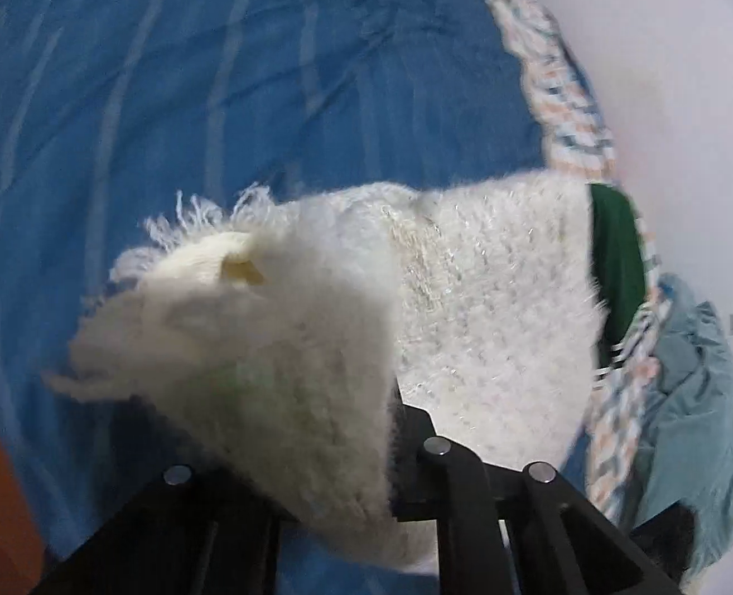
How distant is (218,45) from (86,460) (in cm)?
18.8

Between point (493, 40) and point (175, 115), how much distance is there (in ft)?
1.687

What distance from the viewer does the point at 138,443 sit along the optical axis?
0.289 feet

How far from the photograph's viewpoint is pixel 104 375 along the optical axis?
0.085 metres

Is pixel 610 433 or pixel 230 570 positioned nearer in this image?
pixel 230 570

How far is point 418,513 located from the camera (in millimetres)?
63

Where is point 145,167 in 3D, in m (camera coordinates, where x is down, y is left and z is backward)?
(-0.048, 0.083, -0.103)

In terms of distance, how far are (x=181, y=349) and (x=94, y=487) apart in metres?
0.066

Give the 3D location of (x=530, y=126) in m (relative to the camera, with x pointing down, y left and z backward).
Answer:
(-0.229, -0.223, -0.385)

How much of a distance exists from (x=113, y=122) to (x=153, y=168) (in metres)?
0.029

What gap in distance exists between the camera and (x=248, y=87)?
133mm

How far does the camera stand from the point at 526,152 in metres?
0.349

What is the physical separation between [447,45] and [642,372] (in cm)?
75.5

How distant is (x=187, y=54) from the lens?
0.113 meters

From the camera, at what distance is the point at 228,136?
126 mm

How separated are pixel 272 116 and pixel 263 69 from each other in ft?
0.099

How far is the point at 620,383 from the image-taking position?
0.505 m

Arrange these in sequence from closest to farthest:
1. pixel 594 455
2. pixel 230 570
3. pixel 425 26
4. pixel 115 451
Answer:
pixel 230 570 → pixel 115 451 → pixel 425 26 → pixel 594 455

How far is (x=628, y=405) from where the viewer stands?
1.714 feet

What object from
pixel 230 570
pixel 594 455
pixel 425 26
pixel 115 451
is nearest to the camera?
pixel 230 570

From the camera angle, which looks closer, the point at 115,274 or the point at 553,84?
the point at 115,274

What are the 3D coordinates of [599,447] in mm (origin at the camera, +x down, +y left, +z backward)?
(248, -385, -429)
